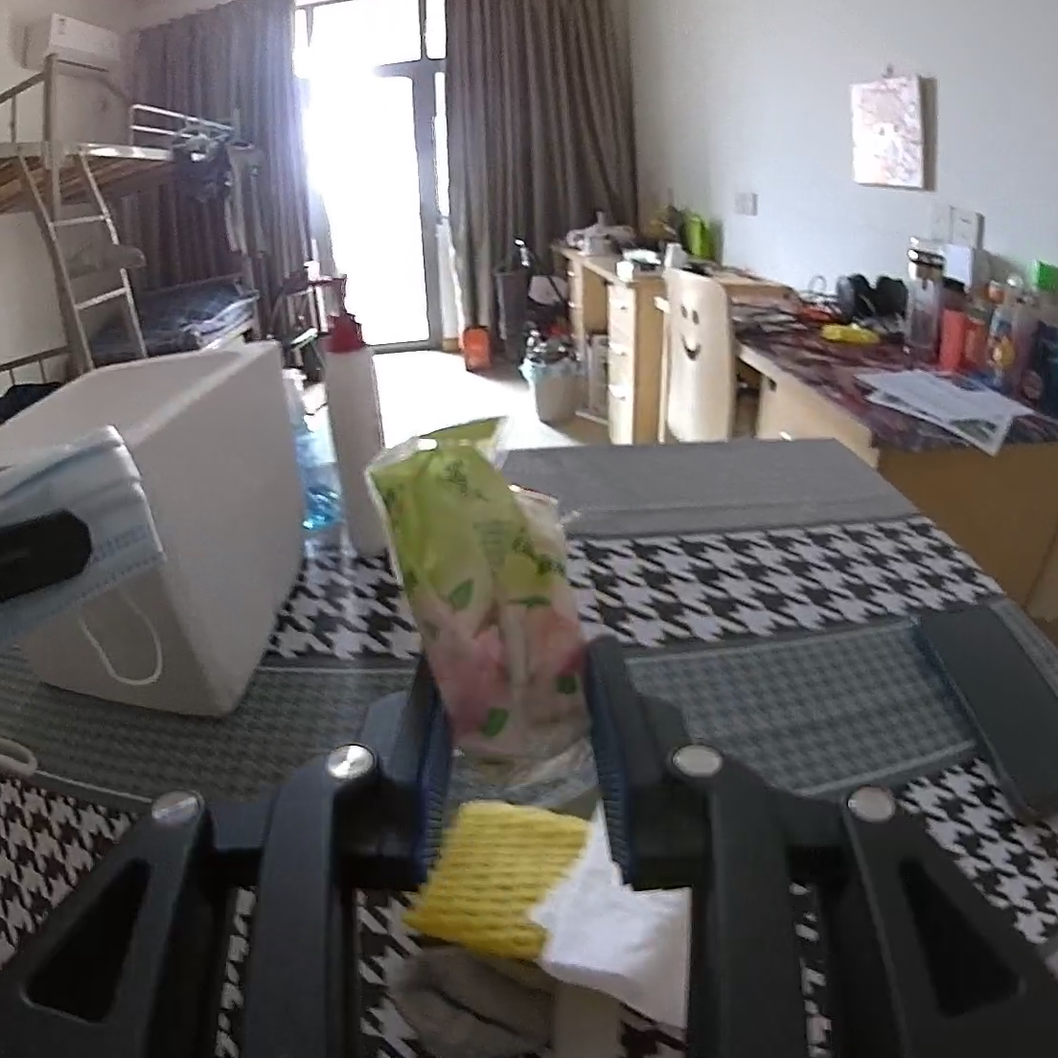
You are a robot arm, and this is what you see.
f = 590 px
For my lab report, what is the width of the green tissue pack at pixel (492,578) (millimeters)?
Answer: Somewhere near 32 millimeters.
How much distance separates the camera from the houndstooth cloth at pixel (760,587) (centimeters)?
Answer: Roughly 37.6 centimeters.
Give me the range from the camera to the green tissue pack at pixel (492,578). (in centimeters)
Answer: Estimated at 11.3 centimeters.
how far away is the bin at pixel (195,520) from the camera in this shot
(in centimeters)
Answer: Close to 24.8 centimeters.
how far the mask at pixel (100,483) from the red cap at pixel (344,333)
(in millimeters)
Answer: Estimated: 257 millimeters.
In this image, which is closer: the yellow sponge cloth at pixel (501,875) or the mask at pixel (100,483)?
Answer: Looks like the mask.
